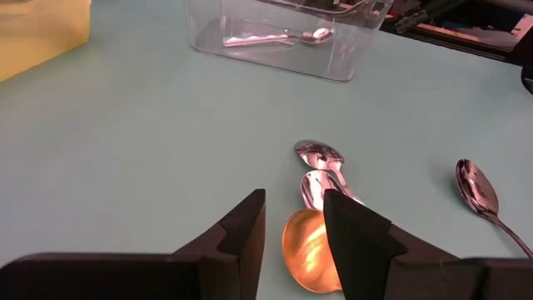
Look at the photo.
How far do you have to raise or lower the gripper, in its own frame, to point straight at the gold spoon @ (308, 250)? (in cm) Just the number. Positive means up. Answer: -5.4
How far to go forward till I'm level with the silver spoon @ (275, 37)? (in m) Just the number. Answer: 0.307
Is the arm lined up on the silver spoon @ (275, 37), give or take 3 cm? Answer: no
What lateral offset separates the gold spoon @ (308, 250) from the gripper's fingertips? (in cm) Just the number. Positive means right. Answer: +1.3
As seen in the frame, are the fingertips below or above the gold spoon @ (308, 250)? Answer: above
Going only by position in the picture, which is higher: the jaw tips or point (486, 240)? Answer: the jaw tips
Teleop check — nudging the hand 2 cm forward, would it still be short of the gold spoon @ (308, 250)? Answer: yes
